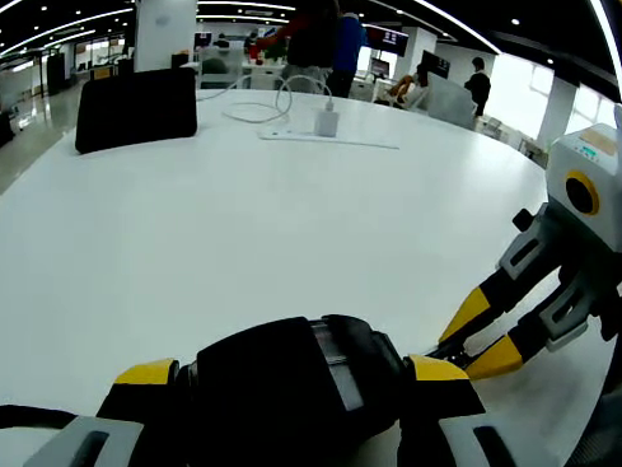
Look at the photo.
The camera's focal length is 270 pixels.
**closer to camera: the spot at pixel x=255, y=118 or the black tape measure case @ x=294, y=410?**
the black tape measure case @ x=294, y=410

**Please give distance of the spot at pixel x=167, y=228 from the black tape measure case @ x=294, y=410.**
~8.5 inches

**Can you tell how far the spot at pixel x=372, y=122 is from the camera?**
~28.3 inches

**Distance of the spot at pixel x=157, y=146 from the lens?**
~14.3 inches

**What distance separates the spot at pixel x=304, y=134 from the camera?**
~19.5 inches

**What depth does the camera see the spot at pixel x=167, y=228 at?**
~8.8 inches

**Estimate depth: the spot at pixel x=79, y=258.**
~6.6 inches

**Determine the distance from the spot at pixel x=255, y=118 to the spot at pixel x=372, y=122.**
~13.8 inches

